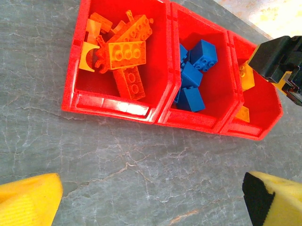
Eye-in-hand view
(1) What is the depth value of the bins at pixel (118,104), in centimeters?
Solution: roughly 23 centimeters
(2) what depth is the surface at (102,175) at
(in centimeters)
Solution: roughly 24 centimeters
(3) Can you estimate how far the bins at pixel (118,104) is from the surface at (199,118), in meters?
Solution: roughly 0.13 meters
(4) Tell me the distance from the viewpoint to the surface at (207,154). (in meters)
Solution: roughly 0.33 meters
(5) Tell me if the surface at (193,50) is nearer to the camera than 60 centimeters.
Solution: yes
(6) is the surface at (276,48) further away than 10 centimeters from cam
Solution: yes
